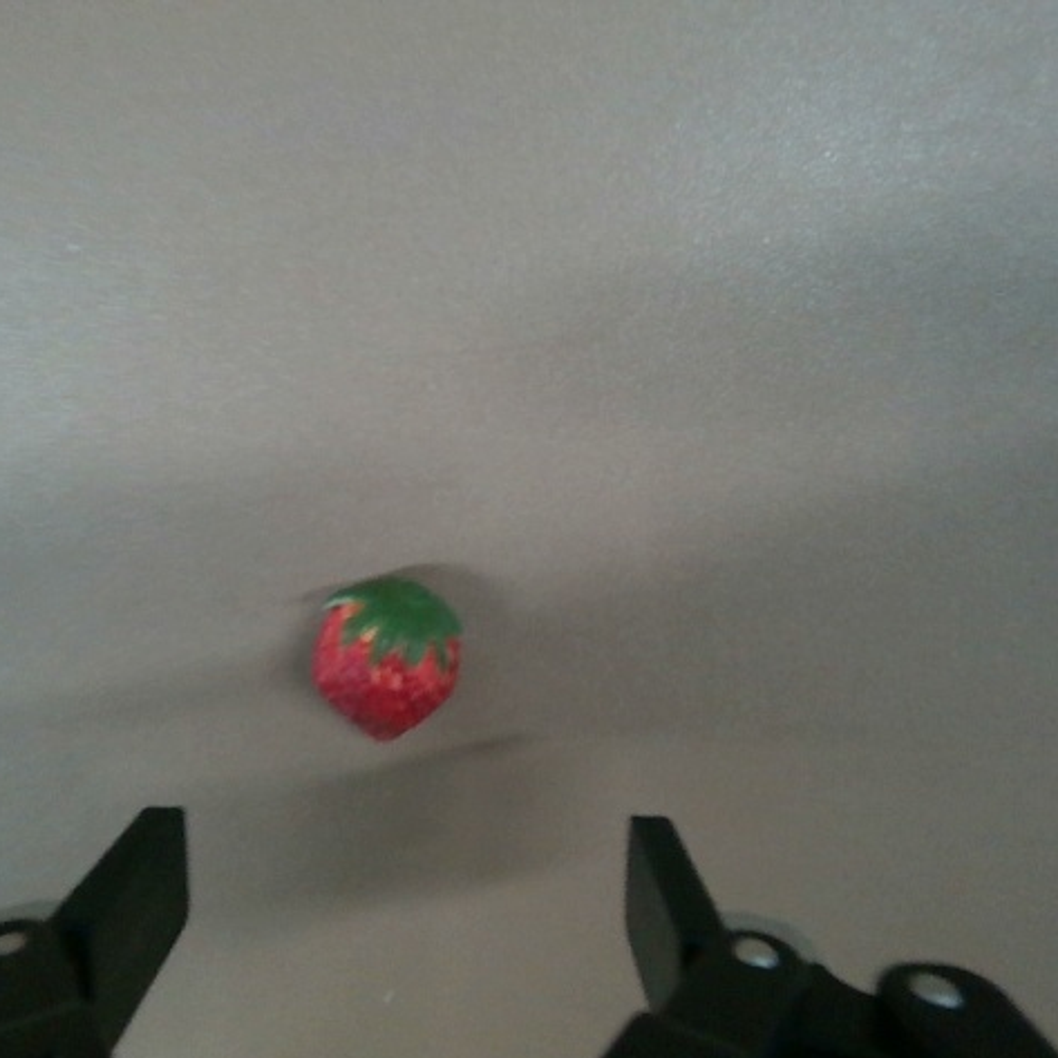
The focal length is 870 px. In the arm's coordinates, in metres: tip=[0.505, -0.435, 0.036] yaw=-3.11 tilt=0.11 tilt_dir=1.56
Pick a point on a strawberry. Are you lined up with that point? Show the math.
Strawberry: pixel (388, 647)
Going straight down, the gripper lands at: (417, 778)
Offset right in the image ≈ -0.004 m
Offset up in the image ≈ 0.040 m
Image right, in the arm's axes = (cos(yaw), sin(yaw)) = (cos(-3.11), sin(-3.11)) = (-1.000, -0.032)
Image up, in the arm's axes = (-sin(yaw), cos(yaw)) = (0.032, -1.000)
Move = offset right × image right + offset up × image up = -0.004 × (-1.000, -0.032) + 0.040 × (0.032, -1.000) = (0.005, -0.040) m
Target = tip + move = (0.505, -0.435) + (0.005, -0.040) = (0.510, -0.475) m
Length of the move = √(0.005² + (-0.040)²) = 0.040 m
Lined up (within 0.02 m)? 0.040 ≥ 0.02, so no
